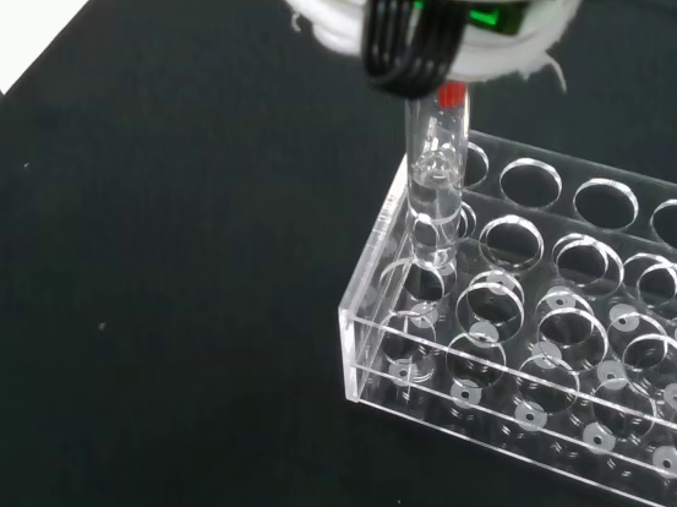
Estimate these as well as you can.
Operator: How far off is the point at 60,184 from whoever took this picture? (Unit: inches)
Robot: 13.1in
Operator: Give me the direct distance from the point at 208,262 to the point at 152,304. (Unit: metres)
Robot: 0.028m
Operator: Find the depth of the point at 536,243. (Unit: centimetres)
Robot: 30.5cm
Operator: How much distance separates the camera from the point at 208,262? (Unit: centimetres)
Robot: 31.0cm
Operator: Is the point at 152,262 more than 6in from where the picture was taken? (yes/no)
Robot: Yes
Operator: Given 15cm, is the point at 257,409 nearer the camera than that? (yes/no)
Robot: No
